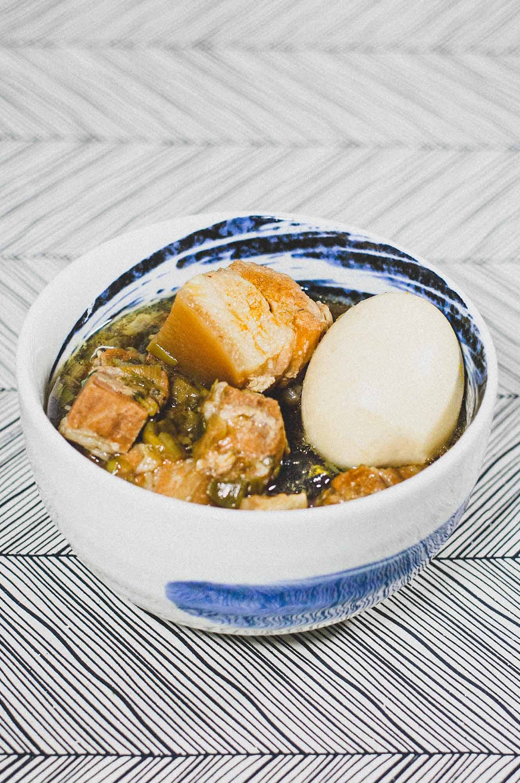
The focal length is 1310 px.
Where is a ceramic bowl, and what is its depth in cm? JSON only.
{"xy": [248, 542], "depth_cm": 33.4}
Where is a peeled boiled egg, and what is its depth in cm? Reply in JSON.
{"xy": [383, 384], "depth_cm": 38.3}
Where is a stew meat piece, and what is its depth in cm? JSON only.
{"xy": [242, 326], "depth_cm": 39.2}
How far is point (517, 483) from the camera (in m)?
0.447
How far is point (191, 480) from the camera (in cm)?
36.3
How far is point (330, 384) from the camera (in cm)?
38.8
